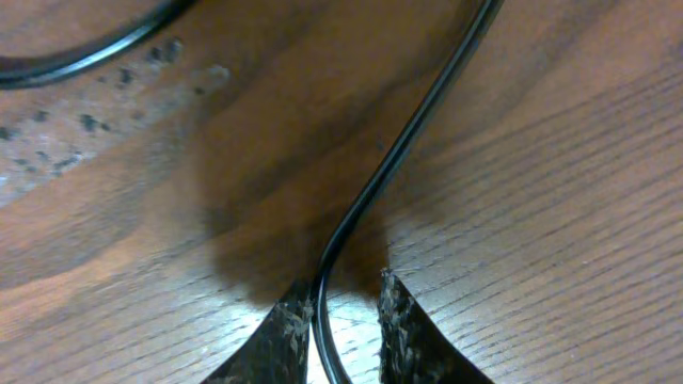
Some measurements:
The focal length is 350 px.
What is the depth value of pixel 68,48 (inches)?
Answer:
3.4
What's the depth to pixel 632,166 (inches)?
Answer:
3.7
From this vantage point, how far off is pixel 511,342 (inches)?
Answer:
4.2
